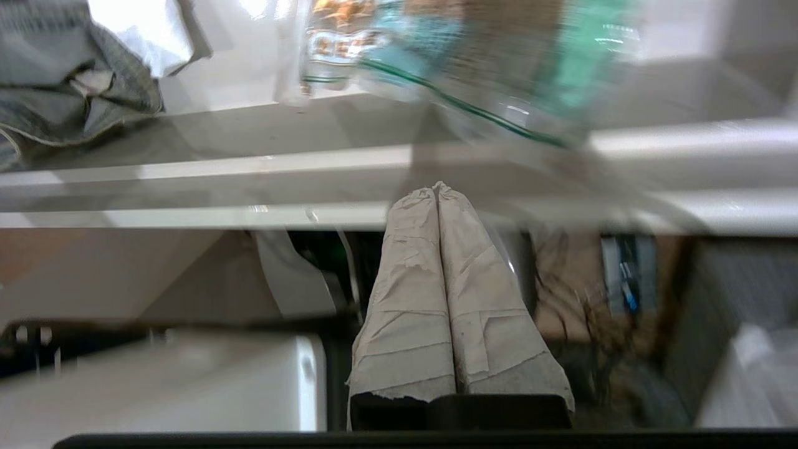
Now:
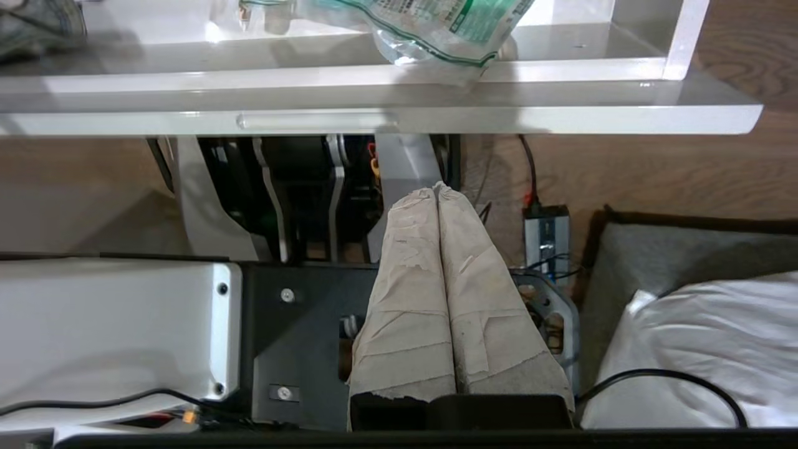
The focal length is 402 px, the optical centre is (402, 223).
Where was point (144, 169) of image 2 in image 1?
hidden
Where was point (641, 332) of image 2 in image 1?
[750, 371]
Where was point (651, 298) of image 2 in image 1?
[759, 331]
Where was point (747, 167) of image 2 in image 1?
out of view
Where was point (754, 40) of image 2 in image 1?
out of view
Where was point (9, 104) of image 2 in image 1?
[103, 197]
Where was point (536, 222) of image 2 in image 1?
[614, 241]
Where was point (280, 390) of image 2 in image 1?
out of view
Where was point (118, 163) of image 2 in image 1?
hidden
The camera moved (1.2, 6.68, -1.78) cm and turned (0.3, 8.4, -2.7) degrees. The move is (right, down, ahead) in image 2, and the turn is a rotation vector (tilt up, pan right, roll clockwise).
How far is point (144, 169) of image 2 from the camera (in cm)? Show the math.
Match in image 1: hidden, so can't triangulate
Estimated depth ≈ 100.6 cm
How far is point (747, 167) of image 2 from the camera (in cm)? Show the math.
Match in image 1: out of view, so can't triangulate
Estimated depth ≈ 81.0 cm
